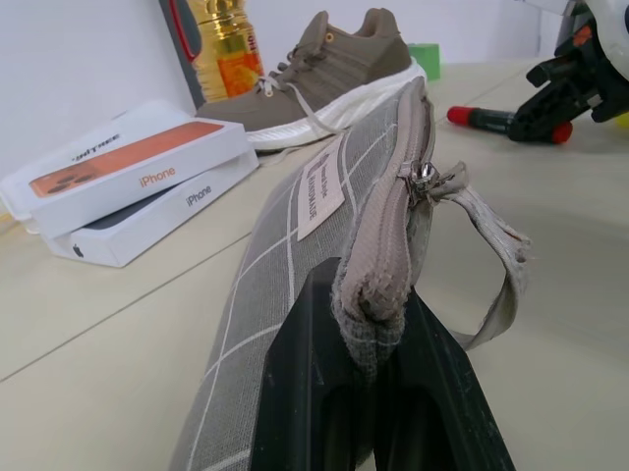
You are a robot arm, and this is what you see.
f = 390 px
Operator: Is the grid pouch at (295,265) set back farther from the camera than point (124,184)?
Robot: nope
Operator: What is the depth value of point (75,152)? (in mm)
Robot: 405 mm
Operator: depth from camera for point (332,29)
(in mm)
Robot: 408 mm
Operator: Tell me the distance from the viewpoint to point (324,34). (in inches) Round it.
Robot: 16 in
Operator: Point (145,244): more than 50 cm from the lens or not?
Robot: nope
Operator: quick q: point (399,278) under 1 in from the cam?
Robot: nope
